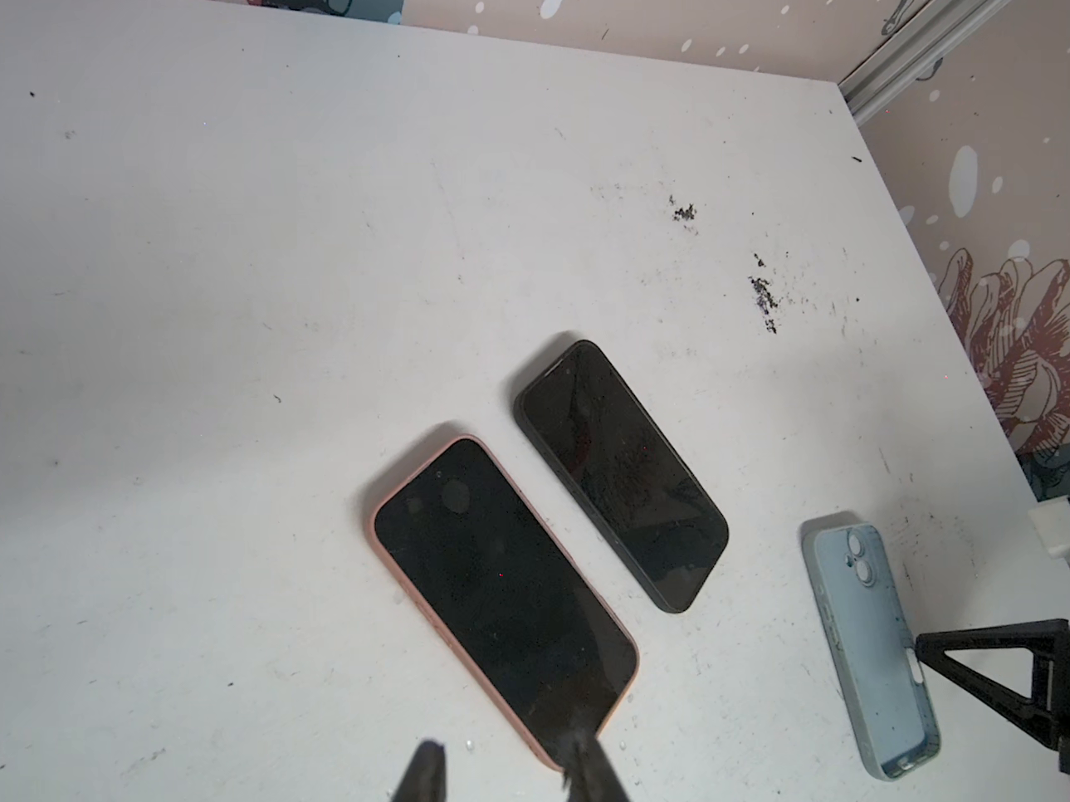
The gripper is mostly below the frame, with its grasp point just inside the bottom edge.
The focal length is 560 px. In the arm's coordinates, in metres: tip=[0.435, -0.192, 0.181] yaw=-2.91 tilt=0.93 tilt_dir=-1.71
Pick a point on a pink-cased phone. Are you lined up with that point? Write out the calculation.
Pink-cased phone: pixel (456, 439)
Where the gripper would land if it went straight down: (328, 717)
Offset right in the image ≈ 0.047 m
Offset up in the image ≈ 0.118 m
Image right, in the arm's axes = (cos(yaw), sin(yaw)) = (cos(-2.91), sin(-2.91)) = (-0.973, -0.230)
Image up, in the arm's axes = (-sin(yaw), cos(yaw)) = (0.230, -0.973)
Move = offset right * image right + offset up * image up = 0.047 * (-0.973, -0.230) + 0.118 * (0.230, -0.973) = (-0.019, -0.126) m
New position = tip + move = (0.435, -0.192) + (-0.019, -0.126) = (0.416, -0.318) m
Distance to move = sqrt((-0.019)^2 + (-0.126)^2) = 0.127 m
Lined up (within 0.02 m)? 0.127 >= 0.02, so no
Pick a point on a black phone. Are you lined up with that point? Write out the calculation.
Black phone: pixel (584, 418)
Where the gripper would land if it went straight down: (328, 717)
Offset right in the image ≈ 0.125 m
Offset up in the image ≈ 0.143 m
Image right, in the arm's axes = (cos(yaw), sin(yaw)) = (cos(-2.91), sin(-2.91)) = (-0.973, -0.230)
Image up, in the arm's axes = (-sin(yaw), cos(yaw)) = (0.230, -0.973)
Move = offset right * image right + offset up * image up = 0.125 * (-0.973, -0.230) + 0.143 * (0.230, -0.973) = (-0.089, -0.168) m
New position = tip + move = (0.435, -0.192) + (-0.089, -0.168) = (0.346, -0.360) m
Distance to move = sqrt((-0.089)^2 + (-0.168)^2) = 0.190 m
Lined up (within 0.02 m)? 0.190 >= 0.02, so no
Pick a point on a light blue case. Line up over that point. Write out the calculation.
Light blue case: pixel (844, 553)
Where the gripper would land if it went straight down: (328, 717)
Offset right in the image ≈ 0.351 m
Offset up in the image ≈ 0.090 m
Image right, in the arm's axes = (cos(yaw), sin(yaw)) = (cos(-2.91), sin(-2.91)) = (-0.973, -0.230)
Image up, in the arm's axes = (-sin(yaw), cos(yaw)) = (0.230, -0.973)
Move = offset right * image right + offset up * image up = 0.351 * (-0.973, -0.230) + 0.090 * (0.230, -0.973) = (-0.321, -0.168) m
New position = tip + move = (0.435, -0.192) + (-0.321, -0.168) = (0.114, -0.360) m
Distance to move = sqrt((-0.321)^2 + (-0.168)^2) = 0.362 m
Lined up before moving (within 0.02 m)? 0.362 >= 0.02, so no
